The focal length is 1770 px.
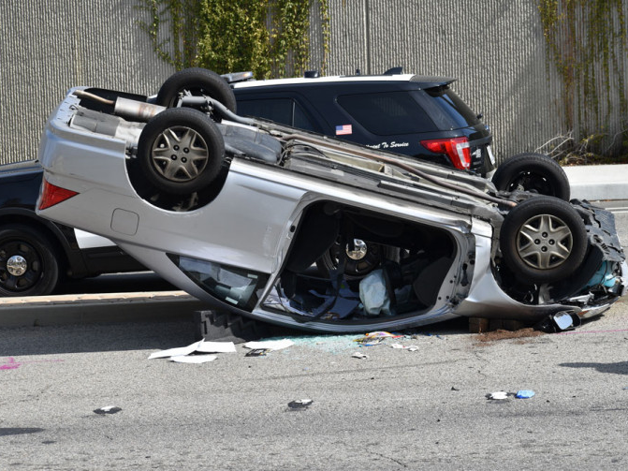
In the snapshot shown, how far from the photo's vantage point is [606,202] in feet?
91.2

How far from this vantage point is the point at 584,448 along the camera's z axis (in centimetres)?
868

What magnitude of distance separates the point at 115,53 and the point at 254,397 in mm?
26504

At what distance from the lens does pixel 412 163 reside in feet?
47.4

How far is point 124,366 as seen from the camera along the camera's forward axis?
12.3 m

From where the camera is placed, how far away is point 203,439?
936 cm

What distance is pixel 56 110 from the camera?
13.1 meters

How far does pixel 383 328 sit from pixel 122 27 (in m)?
24.4

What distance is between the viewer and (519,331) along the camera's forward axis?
12880 millimetres

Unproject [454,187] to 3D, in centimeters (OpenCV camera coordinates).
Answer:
(104, -35, 1311)

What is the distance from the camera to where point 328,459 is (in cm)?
868

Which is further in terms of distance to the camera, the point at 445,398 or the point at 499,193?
the point at 499,193

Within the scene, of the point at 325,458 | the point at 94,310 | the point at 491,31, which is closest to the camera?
the point at 325,458

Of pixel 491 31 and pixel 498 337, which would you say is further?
pixel 491 31

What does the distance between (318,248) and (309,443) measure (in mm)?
3936

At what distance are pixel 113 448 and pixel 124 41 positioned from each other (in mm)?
27789

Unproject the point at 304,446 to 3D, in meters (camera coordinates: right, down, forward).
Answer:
(-0.05, 1.08, 9.06)

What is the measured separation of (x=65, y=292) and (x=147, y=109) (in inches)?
156

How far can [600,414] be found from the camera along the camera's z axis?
31.4ft

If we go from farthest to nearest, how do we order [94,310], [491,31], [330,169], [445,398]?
[491,31], [94,310], [330,169], [445,398]

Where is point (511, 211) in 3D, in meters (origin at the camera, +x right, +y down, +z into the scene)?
(1.38, -0.17, 12.43)

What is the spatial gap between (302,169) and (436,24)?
23699 mm
